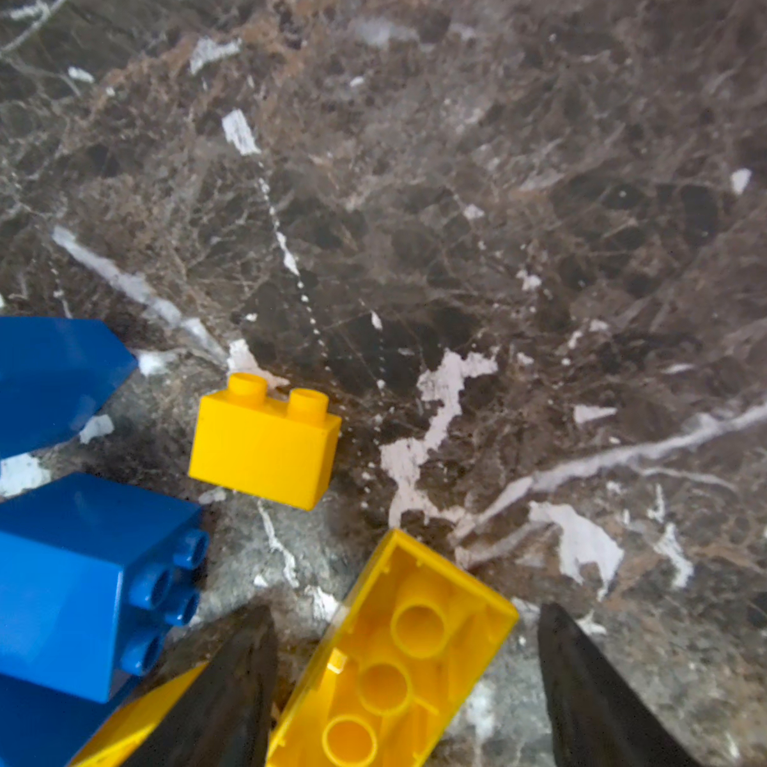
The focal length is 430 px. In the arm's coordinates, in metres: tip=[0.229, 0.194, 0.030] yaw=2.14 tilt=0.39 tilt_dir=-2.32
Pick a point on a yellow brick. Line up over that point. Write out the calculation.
Yellow brick: pixel (397, 664)
Where the gripper would land: (405, 629)
Offset right in the image ~ -0.001 m
Offset up in the image ~ -0.007 m
Image right, in the arm's axes = (cos(yaw), sin(yaw)) = (cos(2.14), sin(2.14)) = (-0.539, 0.842)
Image up, in the arm's axes = (-sin(yaw), cos(yaw)) = (-0.842, -0.539)
Move = offset right * image right + offset up * image up = -0.001 * (-0.539, 0.842) + (-0.007) * (-0.842, -0.539) = (0.006, 0.003) m
Goal = tip + move = (0.229, 0.194) + (0.006, 0.003) = (0.235, 0.197) m
Distance to move = sqrt(0.006**2 + 0.003**2) = 0.007 m
Lined up to begin with (within 0.02 m)? 0.007 < 0.02, so yes
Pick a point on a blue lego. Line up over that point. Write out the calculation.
Blue lego: pixel (78, 563)
Where the gripper would land: (405, 629)
Offset right in the image ~ -0.070 m
Offset up in the image ~ 0.015 m
Image right, in the arm's axes = (cos(yaw), sin(yaw)) = (cos(2.14), sin(2.14)) = (-0.539, 0.842)
Image up, in the arm's axes = (-sin(yaw), cos(yaw)) = (-0.842, -0.539)
Move = offset right * image right + offset up * image up = -0.070 * (-0.539, 0.842) + 0.015 * (-0.842, -0.539) = (0.025, -0.067) m
Goal = tip + move = (0.229, 0.194) + (0.025, -0.067) = (0.254, 0.127) m
Distance to move = sqrt(0.025**2 + (-0.067)**2) = 0.072 m
Lined up to begin with (within 0.02 m)? 0.072 >= 0.02, so no
